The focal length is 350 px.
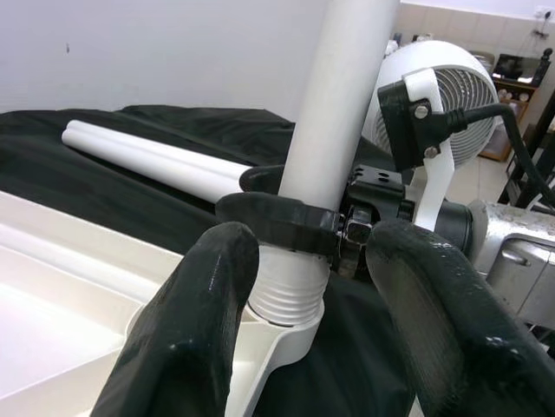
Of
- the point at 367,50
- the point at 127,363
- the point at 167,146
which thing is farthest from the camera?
the point at 167,146

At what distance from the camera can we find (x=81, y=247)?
30.0 cm

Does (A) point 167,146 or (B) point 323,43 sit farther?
(A) point 167,146

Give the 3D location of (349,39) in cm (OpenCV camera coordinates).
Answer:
(3.4, -8.2, 17.3)

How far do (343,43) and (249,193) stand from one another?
88mm

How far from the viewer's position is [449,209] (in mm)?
196

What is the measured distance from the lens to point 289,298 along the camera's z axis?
213 millimetres

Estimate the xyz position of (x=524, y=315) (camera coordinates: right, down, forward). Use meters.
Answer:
(0.128, 0.057, 0.187)

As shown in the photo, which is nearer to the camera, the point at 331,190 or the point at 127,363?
the point at 127,363

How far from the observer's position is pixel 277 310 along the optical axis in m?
0.217

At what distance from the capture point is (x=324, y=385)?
250 mm

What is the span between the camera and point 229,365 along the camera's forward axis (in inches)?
2.68

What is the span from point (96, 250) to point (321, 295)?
0.195m

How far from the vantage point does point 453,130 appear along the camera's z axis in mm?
165

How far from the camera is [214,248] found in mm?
79

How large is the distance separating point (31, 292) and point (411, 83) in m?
0.299

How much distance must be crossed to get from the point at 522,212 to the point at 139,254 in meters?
0.264

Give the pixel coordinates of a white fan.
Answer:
[459,78]
